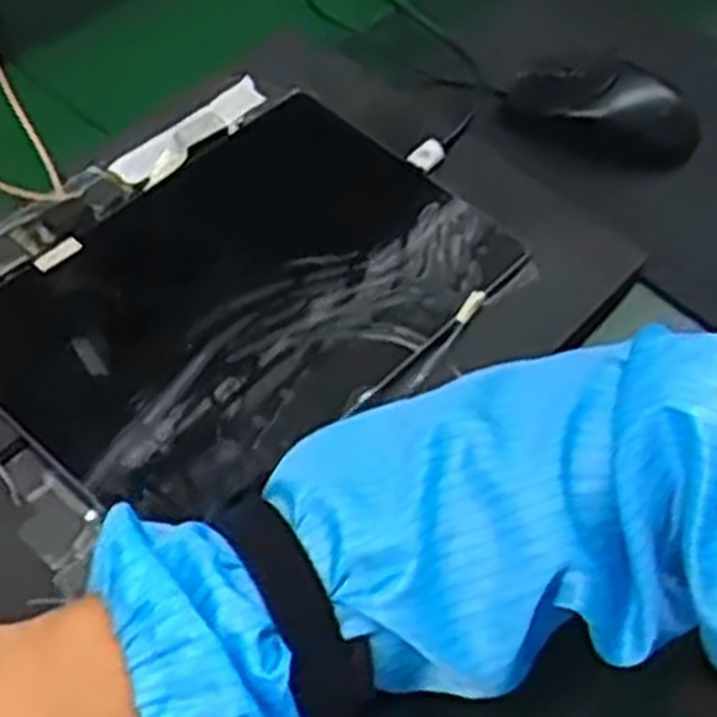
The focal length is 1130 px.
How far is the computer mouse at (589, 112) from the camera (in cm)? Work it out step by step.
Opposite edges: (512, 81), (700, 139)
Physical span ≈ 11.9 cm
Apparent span = √((700 − 512)² + (139 − 81)²) = 197 px
Depth = focal length × physical span / apparent span = 1130 × 11.9 / 197 = 68.3 cm
